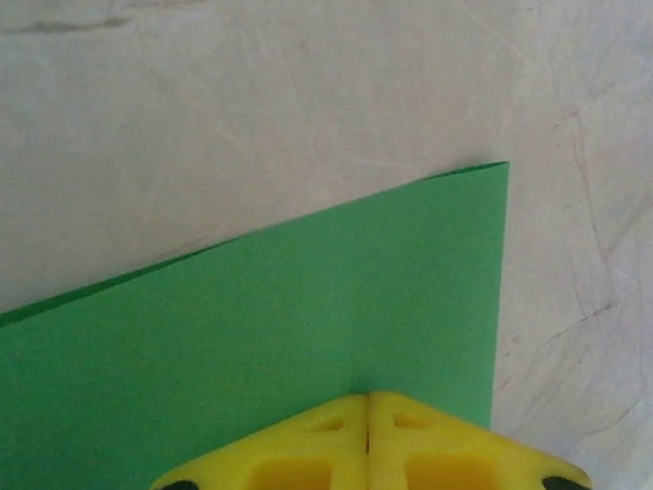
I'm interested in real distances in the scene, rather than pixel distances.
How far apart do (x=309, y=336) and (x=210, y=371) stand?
0.049ft

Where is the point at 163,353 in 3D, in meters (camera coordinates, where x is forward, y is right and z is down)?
(0.068, -0.020, 0.013)

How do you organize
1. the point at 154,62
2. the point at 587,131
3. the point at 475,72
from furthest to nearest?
the point at 587,131 → the point at 475,72 → the point at 154,62

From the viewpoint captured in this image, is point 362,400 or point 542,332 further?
point 542,332

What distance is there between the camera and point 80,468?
68 millimetres

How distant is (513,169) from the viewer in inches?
3.57

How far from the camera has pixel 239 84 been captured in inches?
2.39

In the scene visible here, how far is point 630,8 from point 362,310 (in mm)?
72

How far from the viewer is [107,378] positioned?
65 mm

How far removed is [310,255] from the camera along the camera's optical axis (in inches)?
2.93

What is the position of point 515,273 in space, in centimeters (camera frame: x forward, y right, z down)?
(10.3, 3.7, 0.6)

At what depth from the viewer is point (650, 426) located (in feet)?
0.591

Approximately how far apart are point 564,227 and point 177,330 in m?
0.078

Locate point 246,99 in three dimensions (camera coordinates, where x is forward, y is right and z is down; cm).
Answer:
(6.2, -0.9, -1.7)

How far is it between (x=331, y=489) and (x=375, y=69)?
52mm

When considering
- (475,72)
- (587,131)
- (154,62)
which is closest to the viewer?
(154,62)

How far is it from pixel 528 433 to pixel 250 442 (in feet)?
0.280

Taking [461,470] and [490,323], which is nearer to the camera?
[461,470]

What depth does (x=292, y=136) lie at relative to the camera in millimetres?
67

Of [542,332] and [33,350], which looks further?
[542,332]

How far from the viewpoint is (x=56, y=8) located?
0.049 meters

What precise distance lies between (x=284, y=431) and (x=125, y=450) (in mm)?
21

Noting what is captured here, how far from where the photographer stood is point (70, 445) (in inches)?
2.61
